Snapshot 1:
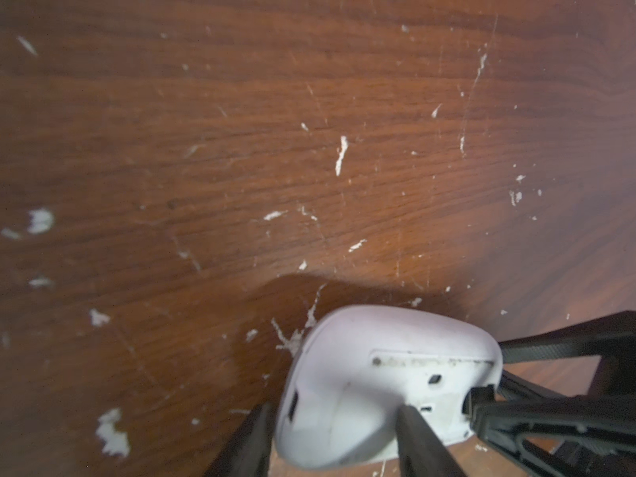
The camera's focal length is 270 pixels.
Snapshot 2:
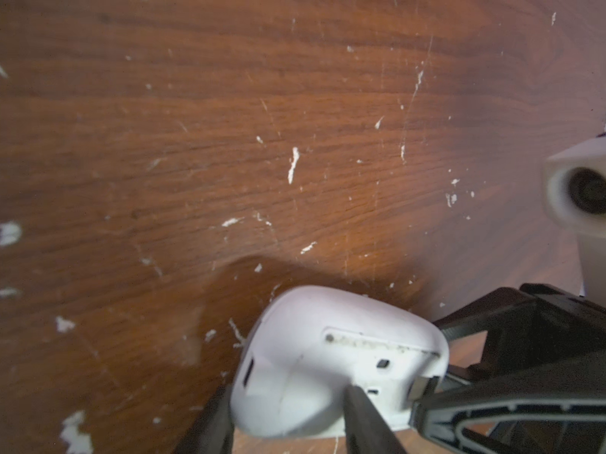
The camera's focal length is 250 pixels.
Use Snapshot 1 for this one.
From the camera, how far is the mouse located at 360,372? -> Looks like 3.4 in.
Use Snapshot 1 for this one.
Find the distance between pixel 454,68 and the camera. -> Approximately 5.4 in.
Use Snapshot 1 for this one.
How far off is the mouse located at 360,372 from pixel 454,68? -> Estimated: 5.7 in.
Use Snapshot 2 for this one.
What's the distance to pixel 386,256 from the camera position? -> Approximately 6.1 in.
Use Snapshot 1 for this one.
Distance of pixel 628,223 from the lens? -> Roughly 11.5 in from the viewpoint.
